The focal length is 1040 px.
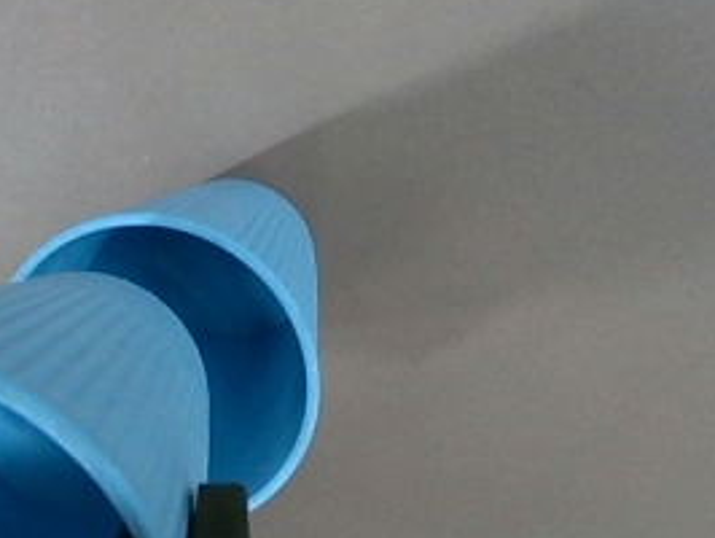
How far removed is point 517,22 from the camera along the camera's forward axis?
0.328 m

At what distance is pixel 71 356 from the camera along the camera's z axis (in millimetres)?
150

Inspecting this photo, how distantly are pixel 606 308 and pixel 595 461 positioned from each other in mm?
54

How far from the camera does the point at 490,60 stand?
332 mm

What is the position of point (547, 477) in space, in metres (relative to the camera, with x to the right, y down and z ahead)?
(0.064, 0.070, 0.371)

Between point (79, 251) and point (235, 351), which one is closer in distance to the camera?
point (79, 251)

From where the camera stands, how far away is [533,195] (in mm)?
343

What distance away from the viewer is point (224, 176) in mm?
349

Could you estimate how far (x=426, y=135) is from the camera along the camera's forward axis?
0.340m

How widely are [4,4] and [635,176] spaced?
21.6 centimetres

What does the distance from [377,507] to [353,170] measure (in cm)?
12.1

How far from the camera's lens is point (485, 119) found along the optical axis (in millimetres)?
337

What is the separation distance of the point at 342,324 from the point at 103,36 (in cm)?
12.7

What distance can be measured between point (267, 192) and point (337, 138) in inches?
1.15

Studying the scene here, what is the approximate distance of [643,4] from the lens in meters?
0.323

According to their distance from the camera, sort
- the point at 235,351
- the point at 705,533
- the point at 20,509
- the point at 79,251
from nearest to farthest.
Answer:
1. the point at 20,509
2. the point at 79,251
3. the point at 235,351
4. the point at 705,533

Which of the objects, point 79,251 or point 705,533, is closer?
point 79,251

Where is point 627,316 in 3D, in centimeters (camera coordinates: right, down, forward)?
(8.7, 1.4, 35.2)

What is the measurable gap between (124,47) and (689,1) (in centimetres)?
18.0

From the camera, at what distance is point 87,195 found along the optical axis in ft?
1.166

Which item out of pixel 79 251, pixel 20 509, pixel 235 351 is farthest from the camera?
pixel 235 351

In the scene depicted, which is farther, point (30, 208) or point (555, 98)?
point (30, 208)

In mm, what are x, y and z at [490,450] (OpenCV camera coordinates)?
(45, 61, 370)
